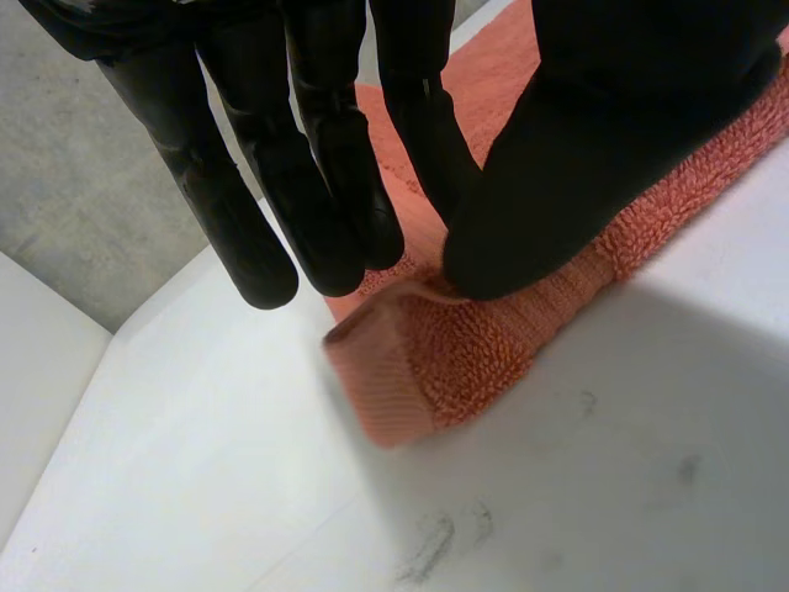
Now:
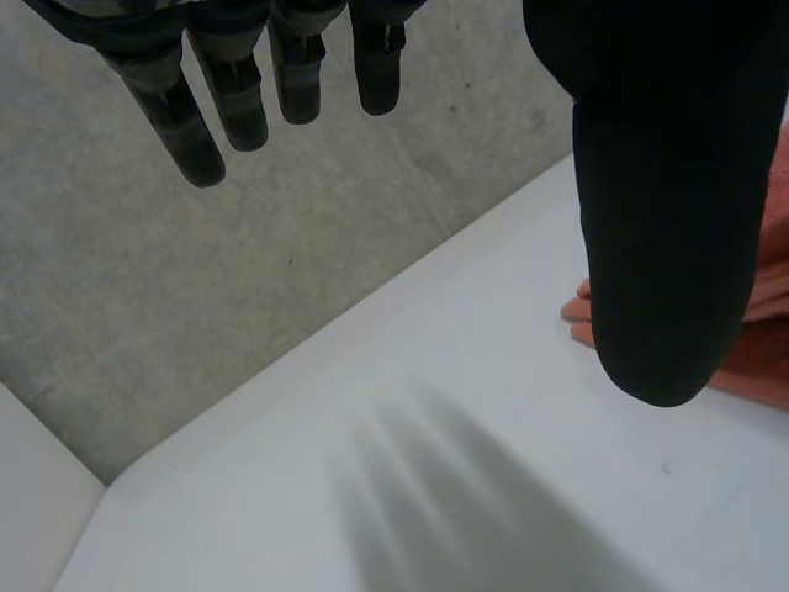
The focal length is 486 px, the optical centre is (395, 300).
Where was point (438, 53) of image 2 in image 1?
out of view
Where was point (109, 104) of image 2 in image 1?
out of view
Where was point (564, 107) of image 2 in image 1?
out of view
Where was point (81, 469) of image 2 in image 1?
[84, 317]
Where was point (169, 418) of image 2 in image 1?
[163, 263]
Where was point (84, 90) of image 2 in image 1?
out of view
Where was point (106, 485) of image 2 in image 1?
[112, 333]
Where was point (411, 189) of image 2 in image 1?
out of view
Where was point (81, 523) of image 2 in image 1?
[93, 362]
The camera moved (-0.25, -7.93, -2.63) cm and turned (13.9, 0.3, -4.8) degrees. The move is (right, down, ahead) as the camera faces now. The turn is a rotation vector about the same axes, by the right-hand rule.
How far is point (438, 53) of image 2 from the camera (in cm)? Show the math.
In image 1: out of view, so can't triangulate
Estimated depth ≈ 66.2 cm
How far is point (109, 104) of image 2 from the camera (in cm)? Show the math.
In image 1: out of view, so can't triangulate
Estimated depth ≈ 56.0 cm
